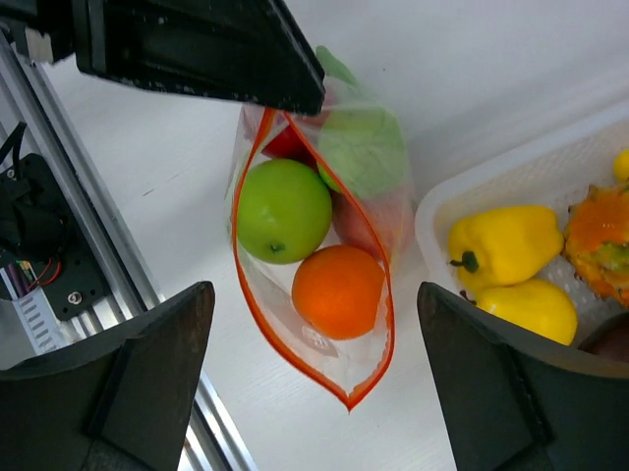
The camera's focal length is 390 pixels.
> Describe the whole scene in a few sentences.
Three dark gripper fingers reach in from the edges of the view over a white surface. Between them is an open mesh bag with an orange rim, holding round fruit. A white container with more produce sits to the right, and metal rails with a small dark device and wires are on the left.
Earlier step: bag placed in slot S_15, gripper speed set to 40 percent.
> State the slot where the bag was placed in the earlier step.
Slot S_15
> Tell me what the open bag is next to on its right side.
The bag is next to a white container holding yellow produce.
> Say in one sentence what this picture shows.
A gripper's dark fingers surround an open bag of fruit on a white surface, with a container of produce beside it.
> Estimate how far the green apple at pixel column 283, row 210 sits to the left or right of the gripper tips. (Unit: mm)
The lateral shift required before the jaws line up with the green apple at pixel column 283, row 210 is 22 mm left.
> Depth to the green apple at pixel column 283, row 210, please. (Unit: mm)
Along the camera's viewing axis, the green apple at pixel column 283, row 210 is 272 mm out.
